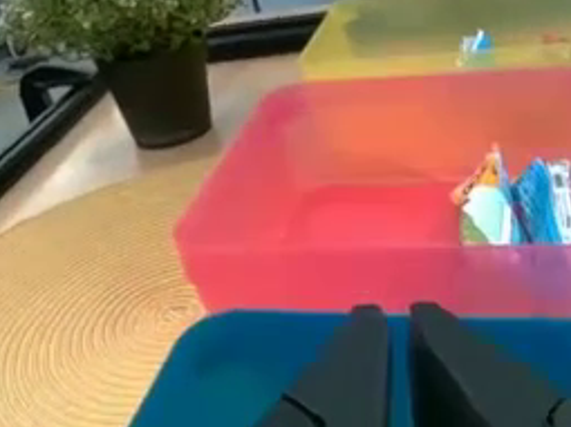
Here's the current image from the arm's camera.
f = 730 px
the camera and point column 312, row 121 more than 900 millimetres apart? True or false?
False
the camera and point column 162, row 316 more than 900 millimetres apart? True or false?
False
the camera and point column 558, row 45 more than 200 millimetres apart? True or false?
True
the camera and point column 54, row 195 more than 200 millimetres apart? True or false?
True
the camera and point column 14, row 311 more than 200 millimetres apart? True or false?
True
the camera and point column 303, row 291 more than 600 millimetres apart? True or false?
False
